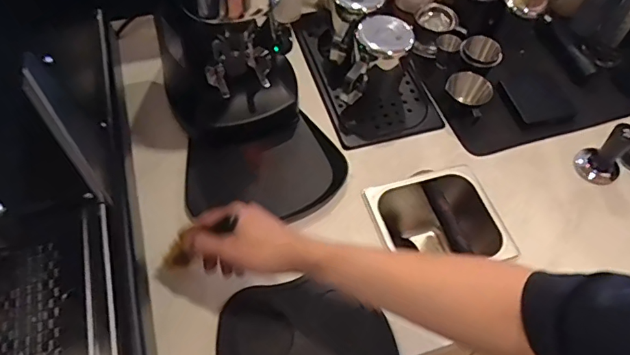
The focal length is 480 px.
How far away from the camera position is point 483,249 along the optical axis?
2.172 feet

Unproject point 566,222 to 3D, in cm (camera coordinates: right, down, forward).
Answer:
(36.0, 6.5, 68.3)

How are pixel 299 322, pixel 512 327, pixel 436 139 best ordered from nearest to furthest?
pixel 512 327
pixel 299 322
pixel 436 139

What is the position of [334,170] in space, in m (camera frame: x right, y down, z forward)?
(0.028, -0.010, 0.696)

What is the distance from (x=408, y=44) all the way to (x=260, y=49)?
23.0 cm

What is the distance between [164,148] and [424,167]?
394 mm

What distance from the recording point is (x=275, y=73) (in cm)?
71.7

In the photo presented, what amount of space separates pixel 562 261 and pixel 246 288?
17.05 inches

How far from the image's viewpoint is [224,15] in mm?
517

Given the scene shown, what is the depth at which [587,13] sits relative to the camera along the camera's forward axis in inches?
34.03

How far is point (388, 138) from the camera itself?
0.74 meters

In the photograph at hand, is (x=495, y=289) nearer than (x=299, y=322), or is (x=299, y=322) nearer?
(x=495, y=289)

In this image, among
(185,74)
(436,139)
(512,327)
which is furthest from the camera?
(436,139)

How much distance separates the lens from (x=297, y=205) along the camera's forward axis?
66.9cm

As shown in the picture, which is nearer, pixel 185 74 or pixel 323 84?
pixel 185 74

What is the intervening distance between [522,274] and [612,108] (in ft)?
1.86

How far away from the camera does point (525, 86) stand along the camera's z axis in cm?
82.7

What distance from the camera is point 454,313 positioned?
16.42 inches

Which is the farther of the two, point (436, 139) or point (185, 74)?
point (436, 139)

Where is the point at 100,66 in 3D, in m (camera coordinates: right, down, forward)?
(-0.283, -0.146, 0.630)

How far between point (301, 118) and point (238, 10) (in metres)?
0.26

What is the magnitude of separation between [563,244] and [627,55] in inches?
14.52

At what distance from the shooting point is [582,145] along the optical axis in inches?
29.30
